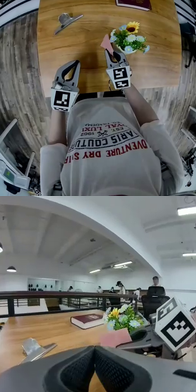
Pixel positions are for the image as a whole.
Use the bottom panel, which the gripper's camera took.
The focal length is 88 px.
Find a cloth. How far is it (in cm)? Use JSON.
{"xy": [113, 337], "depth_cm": 23.4}
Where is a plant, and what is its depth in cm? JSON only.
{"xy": [122, 318], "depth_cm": 30.4}
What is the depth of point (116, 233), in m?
1.459
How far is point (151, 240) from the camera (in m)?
2.887
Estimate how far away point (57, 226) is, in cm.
254.5
